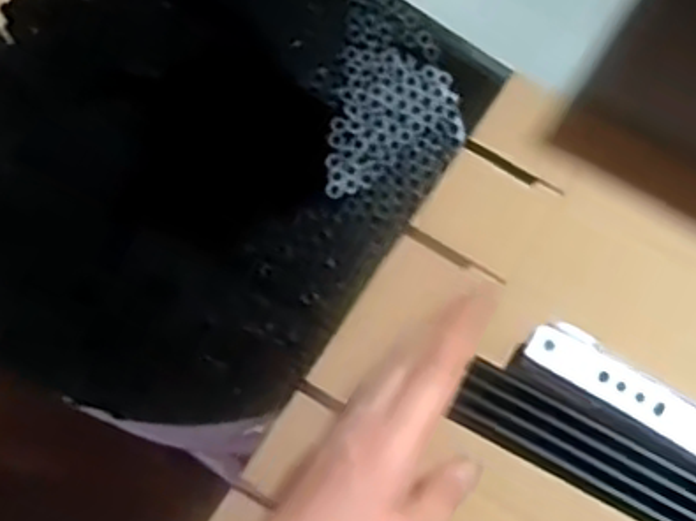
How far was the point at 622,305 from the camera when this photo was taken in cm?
53.3

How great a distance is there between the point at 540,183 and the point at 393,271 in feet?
0.31

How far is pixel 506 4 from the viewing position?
591 millimetres

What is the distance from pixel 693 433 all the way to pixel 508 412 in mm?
97

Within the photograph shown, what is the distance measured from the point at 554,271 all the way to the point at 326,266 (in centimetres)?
12.7

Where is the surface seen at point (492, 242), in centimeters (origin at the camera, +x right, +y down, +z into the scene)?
(7.9, -1.0, 54.2)

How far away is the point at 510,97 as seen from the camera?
1.842 feet

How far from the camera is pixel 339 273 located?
0.57 m

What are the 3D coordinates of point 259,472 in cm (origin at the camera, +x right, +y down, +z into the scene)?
(-4.4, 11.0, 53.0)

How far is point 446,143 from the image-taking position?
0.58 m

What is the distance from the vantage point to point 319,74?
1.982 ft

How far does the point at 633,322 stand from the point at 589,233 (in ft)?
0.18

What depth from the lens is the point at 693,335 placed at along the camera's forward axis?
0.53 metres

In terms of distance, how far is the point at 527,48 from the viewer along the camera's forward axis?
0.58 m

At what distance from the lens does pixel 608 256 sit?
534 millimetres

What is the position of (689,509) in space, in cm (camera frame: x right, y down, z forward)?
(17.4, 12.8, 48.4)

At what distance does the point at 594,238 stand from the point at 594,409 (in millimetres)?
97
